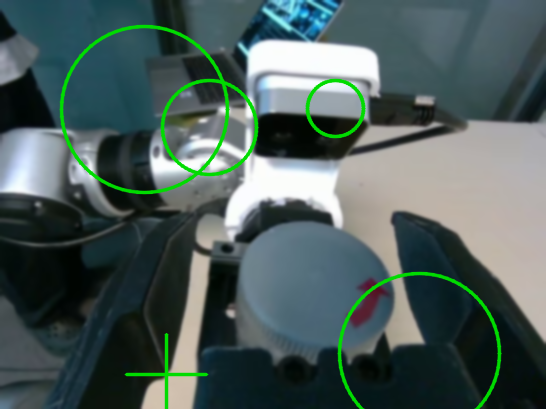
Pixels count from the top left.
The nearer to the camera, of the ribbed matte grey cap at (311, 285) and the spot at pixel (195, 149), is the ribbed matte grey cap at (311, 285).
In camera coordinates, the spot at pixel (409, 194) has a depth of 46.1cm.
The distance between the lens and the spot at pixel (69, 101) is 105.4cm.
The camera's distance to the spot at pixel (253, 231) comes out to 16.9cm.
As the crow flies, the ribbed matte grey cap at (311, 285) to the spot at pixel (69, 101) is 120.0cm.
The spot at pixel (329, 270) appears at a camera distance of 10.7cm.
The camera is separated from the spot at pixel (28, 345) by 95.7cm.
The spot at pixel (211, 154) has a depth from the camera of 21.4cm.
